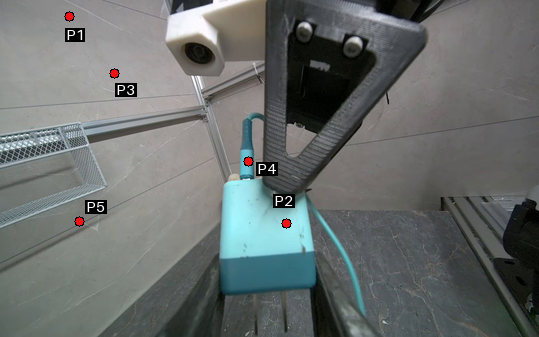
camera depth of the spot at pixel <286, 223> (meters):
0.082
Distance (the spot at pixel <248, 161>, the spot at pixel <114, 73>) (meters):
0.638
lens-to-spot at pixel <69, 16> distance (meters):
0.453
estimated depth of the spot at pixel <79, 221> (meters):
0.436
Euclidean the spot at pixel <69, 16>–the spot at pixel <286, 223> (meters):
0.709
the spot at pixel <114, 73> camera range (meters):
0.523
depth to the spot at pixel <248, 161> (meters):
0.101
